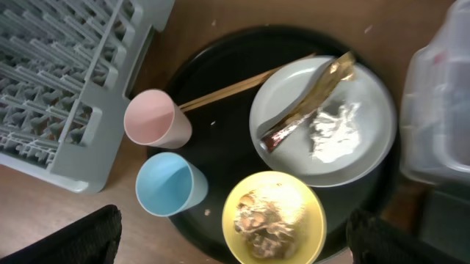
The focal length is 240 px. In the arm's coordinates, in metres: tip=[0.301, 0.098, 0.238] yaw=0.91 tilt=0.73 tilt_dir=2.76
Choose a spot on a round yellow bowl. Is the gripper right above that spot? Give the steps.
Round yellow bowl: at (273, 219)
Where the gripper would land: (276, 203)
Offset right in the image ~ -0.005 m
Offset up in the image ~ -0.021 m
Image right, in the arm's axes = (cos(yaw), sin(yaw)) = (cos(0.91), sin(0.91)) = (0.614, 0.790)
Image up, in the arm's axes = (-sin(yaw), cos(yaw)) = (-0.790, 0.614)
Move = offset right * image right + offset up * image up = -0.005 * (0.614, 0.790) + (-0.021) * (-0.790, 0.614) = (0.014, -0.017) m
Target = tip + move = (0.301, 0.098) + (0.014, -0.017) = (0.315, 0.081) m
Distance to move = sqrt(0.014**2 + (-0.017)**2) = 0.022 m
Lined up (within 0.02 m)? 0.022 >= 0.02, so no
